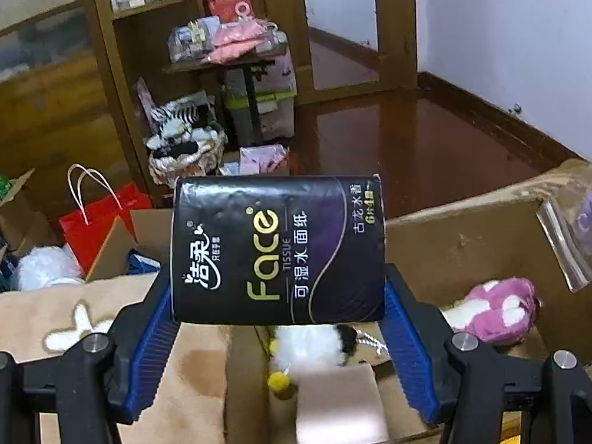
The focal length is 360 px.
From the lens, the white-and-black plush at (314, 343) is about 23.4 centimetres away.
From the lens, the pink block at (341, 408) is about 17.5 centimetres away.
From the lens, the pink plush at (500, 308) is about 21.6 centimetres away.
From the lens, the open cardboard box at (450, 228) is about 24.2 centimetres away.
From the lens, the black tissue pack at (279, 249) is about 9.8 centimetres away.
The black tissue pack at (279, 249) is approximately 4.2 centimetres in width.
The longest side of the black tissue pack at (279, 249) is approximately 6.1 centimetres.
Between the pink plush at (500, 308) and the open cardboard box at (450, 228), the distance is 7.3 centimetres.
